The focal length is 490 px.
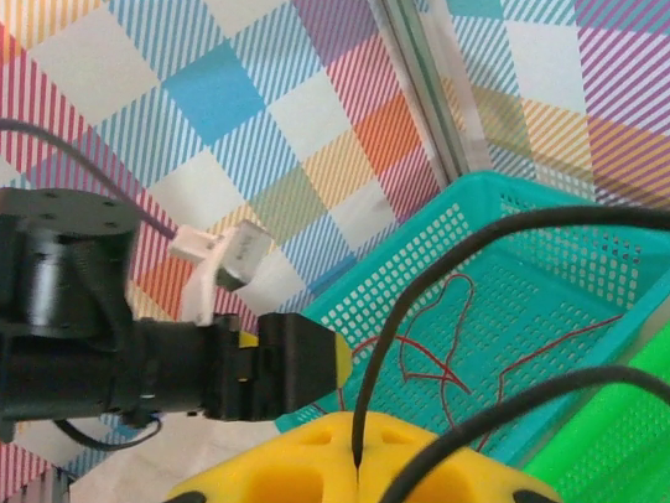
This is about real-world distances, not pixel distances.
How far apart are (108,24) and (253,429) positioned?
467mm

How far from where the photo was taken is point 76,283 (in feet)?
0.753

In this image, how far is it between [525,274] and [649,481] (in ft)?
0.805

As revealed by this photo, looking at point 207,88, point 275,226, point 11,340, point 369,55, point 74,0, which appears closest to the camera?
point 11,340

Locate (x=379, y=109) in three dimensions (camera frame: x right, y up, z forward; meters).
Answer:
(0.062, 0.195, 0.668)

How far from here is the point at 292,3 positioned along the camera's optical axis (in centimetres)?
55.9

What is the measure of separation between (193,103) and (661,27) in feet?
1.487

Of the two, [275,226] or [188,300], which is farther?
[275,226]

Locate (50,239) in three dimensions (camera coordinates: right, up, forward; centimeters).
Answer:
(-12.7, 0.5, 22.0)

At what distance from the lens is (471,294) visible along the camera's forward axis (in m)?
0.567

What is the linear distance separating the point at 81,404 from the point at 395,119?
21.70 inches

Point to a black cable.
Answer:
[554, 214]

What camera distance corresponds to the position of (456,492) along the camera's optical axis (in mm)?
69

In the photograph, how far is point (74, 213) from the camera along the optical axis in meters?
0.241

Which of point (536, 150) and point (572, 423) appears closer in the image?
point (572, 423)

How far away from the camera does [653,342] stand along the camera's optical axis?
346mm

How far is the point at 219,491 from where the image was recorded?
0.065m

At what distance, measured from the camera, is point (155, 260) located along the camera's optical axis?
623mm
